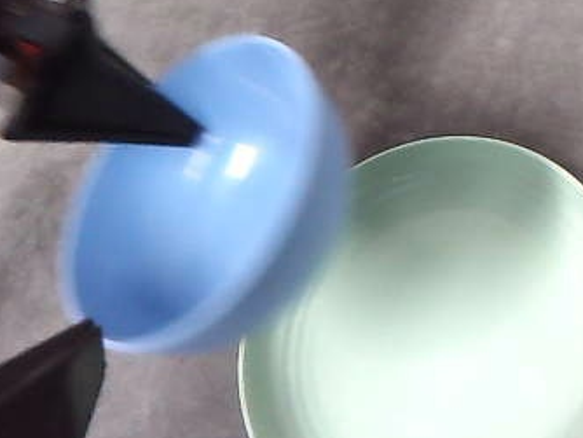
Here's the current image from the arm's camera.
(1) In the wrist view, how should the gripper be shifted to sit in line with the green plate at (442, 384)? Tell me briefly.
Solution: About 2.3cm to the right and 16.4cm down.
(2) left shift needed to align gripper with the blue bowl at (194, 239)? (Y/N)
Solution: Y.
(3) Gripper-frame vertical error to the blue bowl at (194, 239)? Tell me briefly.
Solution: Go 10.3cm down.
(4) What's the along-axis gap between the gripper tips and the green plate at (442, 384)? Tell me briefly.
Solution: 20.3cm along the approach axis.
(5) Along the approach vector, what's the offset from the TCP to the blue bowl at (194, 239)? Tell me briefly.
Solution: I'd say 23.4cm.
